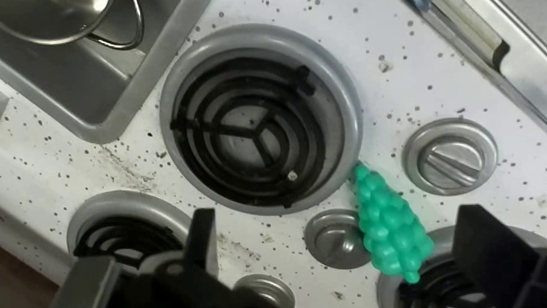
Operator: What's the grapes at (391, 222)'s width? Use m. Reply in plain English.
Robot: The grapes at (391, 222) is roughly 0.035 m across.
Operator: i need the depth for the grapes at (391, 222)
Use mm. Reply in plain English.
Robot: The grapes at (391, 222) appears at a camera distance of 271 mm.
